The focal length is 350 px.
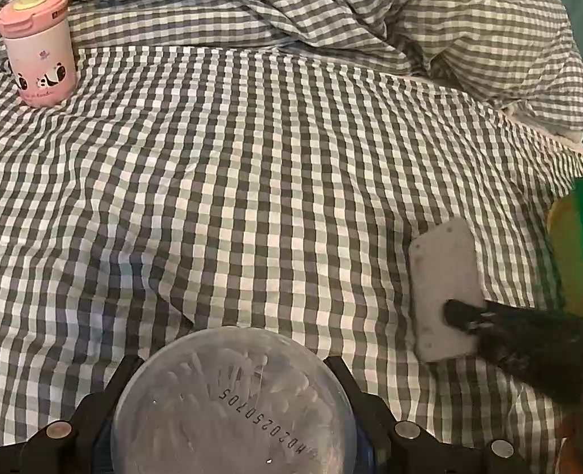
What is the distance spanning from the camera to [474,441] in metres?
0.209

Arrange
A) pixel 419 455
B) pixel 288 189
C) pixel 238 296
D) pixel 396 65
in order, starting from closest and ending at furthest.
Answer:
pixel 419 455 → pixel 238 296 → pixel 288 189 → pixel 396 65

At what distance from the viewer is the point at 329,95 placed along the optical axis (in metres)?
0.401

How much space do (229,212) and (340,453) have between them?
0.226m

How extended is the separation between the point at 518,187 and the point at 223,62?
41.1 cm

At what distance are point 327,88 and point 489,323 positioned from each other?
336 mm

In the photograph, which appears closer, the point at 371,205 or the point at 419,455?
the point at 419,455

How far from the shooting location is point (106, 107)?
0.328m

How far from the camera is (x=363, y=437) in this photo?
0.076m

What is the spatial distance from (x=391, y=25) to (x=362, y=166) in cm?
27.0

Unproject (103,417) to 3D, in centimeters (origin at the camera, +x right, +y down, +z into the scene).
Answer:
(-4.7, 4.5, 7.0)

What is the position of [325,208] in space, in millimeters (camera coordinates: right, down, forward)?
(30, -25, 301)

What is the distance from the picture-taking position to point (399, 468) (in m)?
0.066

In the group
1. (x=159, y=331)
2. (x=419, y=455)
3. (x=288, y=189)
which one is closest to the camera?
(x=419, y=455)

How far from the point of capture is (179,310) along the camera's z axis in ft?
0.743

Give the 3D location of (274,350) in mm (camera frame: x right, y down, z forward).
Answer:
(-4, 30, 89)

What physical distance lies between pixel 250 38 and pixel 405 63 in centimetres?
22.4

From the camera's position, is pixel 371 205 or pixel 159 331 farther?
pixel 371 205

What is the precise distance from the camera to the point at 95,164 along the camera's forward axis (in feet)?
0.868

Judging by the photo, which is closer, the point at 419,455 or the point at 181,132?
the point at 419,455

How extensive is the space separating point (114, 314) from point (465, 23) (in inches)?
20.36

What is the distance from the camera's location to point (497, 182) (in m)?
0.382

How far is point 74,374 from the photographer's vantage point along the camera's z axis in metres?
0.180
